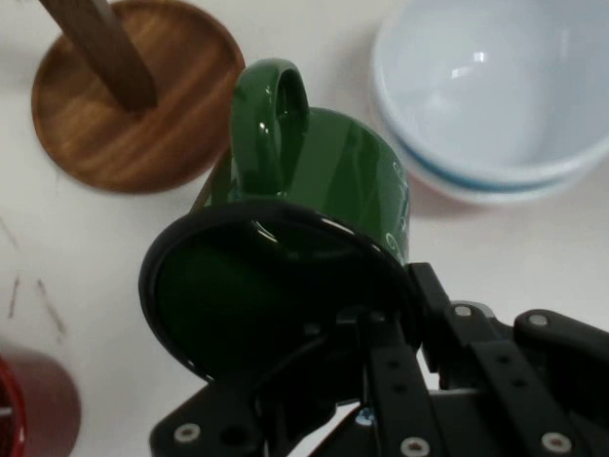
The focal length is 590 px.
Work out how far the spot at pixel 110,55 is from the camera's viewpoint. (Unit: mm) 329 mm
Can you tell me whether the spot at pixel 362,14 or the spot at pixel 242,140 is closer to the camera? the spot at pixel 242,140
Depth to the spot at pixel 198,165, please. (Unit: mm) 386 mm
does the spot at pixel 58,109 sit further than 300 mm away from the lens yes
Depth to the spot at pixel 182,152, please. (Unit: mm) 385 mm
